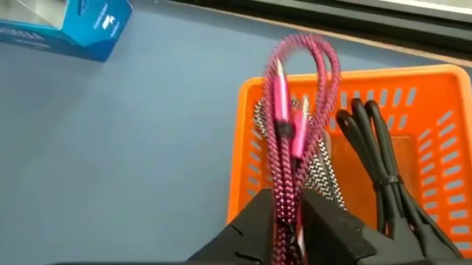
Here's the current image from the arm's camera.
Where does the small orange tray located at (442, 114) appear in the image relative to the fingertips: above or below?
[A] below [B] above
B
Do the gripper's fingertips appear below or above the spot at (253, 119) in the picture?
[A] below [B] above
A
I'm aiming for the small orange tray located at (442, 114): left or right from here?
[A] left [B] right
B
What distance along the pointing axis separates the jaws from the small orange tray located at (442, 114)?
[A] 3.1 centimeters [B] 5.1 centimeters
B
